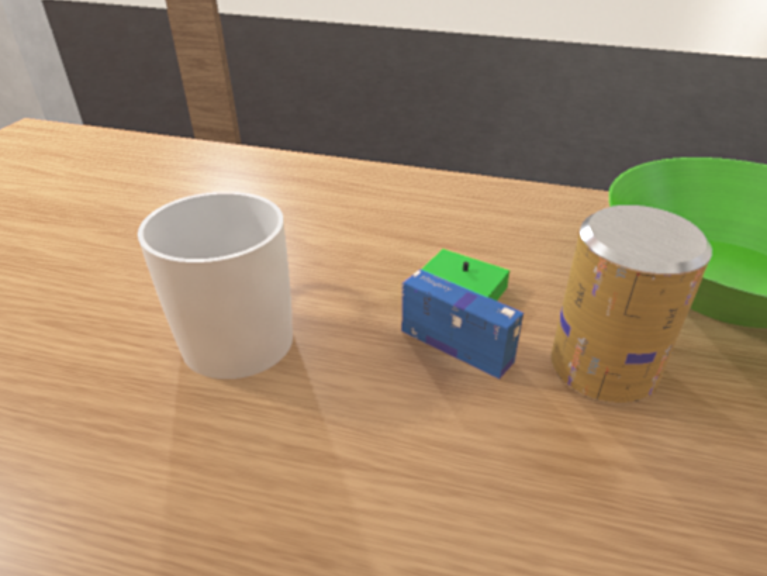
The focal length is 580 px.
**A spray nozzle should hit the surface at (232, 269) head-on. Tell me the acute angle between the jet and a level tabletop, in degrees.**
0°

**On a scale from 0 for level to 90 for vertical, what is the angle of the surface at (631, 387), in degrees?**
90°

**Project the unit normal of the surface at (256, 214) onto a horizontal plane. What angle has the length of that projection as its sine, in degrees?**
89°

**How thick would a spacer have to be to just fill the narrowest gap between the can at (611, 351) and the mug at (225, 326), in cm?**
18.2 centimetres

